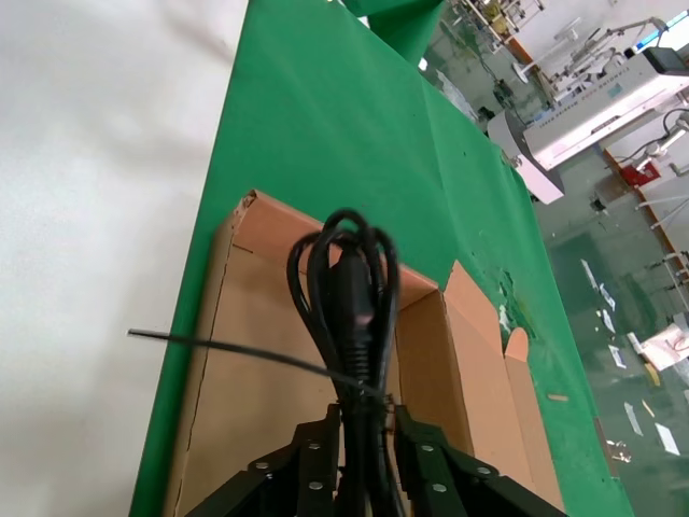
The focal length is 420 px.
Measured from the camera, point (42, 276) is 20 cm away.
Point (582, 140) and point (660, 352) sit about 188 cm from each other.
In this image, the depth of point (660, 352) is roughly 331 cm.
